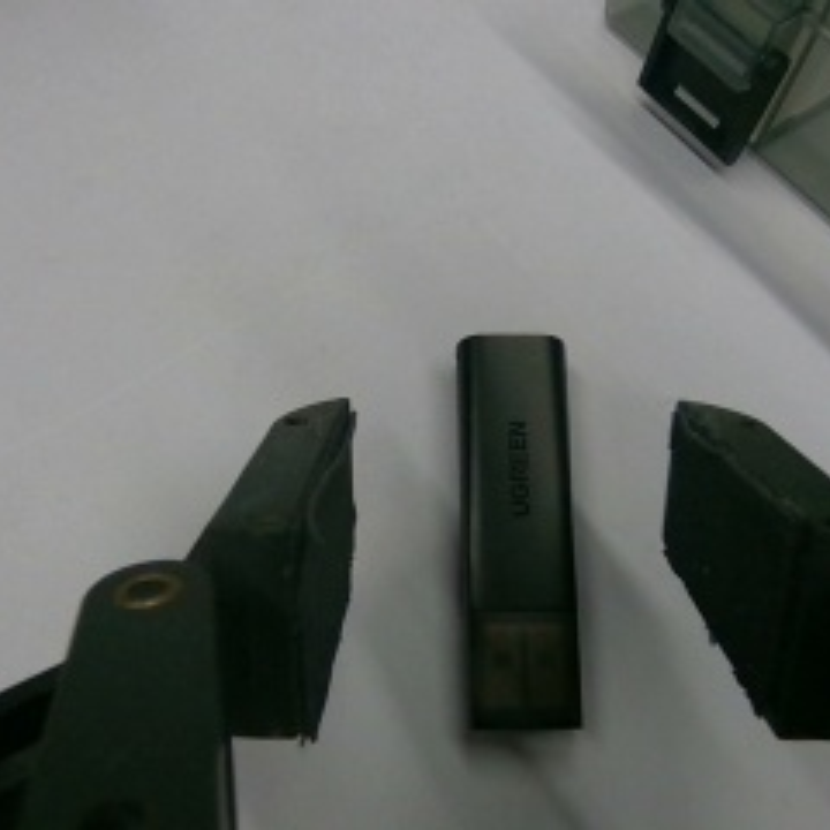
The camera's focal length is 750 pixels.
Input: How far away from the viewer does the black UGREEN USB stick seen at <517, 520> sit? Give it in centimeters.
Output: 11.3 centimeters
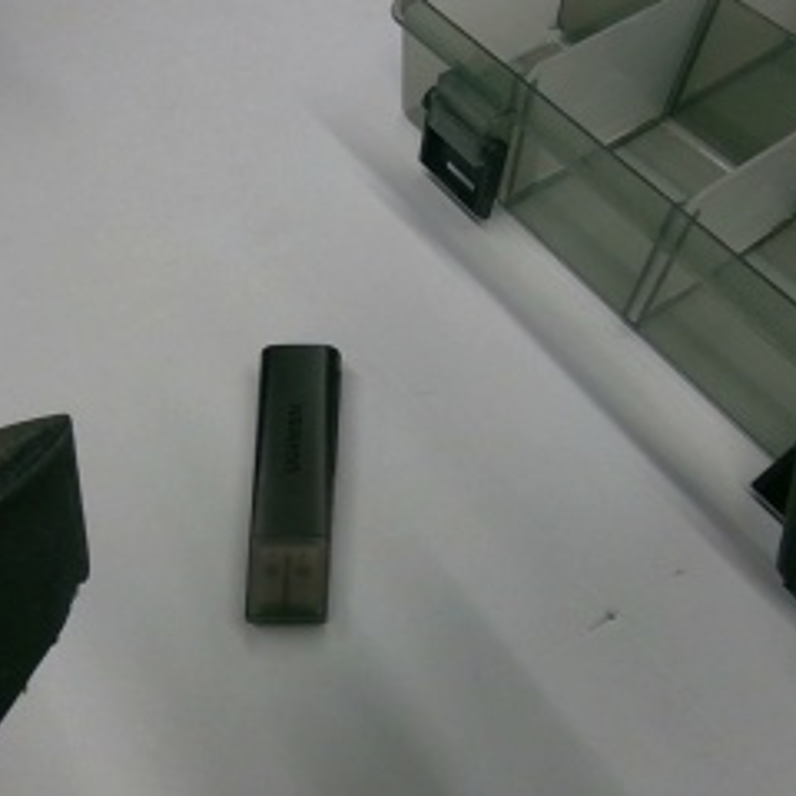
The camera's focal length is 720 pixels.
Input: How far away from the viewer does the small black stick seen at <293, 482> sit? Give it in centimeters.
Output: 15.0 centimeters
